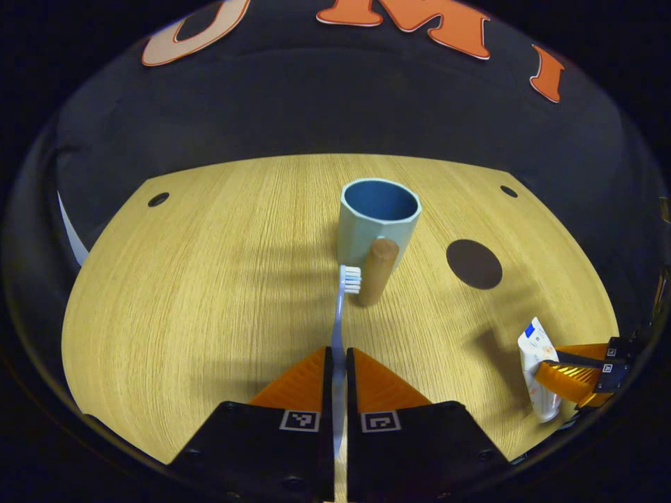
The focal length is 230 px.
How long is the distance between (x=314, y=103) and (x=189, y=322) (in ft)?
1.43

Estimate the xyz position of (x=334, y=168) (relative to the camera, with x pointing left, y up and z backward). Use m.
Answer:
(0.002, 0.176, -0.392)

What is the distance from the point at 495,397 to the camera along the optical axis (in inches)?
5.34

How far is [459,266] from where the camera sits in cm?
24.9

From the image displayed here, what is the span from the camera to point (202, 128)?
32.4cm

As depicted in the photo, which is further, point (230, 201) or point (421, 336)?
point (230, 201)

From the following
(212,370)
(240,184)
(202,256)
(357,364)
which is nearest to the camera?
(357,364)

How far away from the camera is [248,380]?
156 millimetres

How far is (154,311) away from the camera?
186mm

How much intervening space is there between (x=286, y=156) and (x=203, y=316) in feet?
1.25

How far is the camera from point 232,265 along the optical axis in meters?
0.23

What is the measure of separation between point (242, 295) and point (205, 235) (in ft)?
0.41

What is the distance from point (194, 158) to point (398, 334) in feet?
1.71

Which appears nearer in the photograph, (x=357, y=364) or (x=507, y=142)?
(x=357, y=364)

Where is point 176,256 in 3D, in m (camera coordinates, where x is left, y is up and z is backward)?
(0.209, -0.005, -0.241)

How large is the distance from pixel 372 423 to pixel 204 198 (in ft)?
1.30

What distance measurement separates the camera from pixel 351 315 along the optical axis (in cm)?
20.7

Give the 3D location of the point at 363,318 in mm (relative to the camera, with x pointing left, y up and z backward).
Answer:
(-27, -73, -206)

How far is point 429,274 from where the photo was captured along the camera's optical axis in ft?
0.79

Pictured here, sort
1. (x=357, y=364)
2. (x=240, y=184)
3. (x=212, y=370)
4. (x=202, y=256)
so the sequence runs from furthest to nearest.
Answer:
(x=240, y=184), (x=202, y=256), (x=212, y=370), (x=357, y=364)

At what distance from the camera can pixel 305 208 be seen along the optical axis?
1.018 feet

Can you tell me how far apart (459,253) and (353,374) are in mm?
234

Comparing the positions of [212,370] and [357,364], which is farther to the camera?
[212,370]
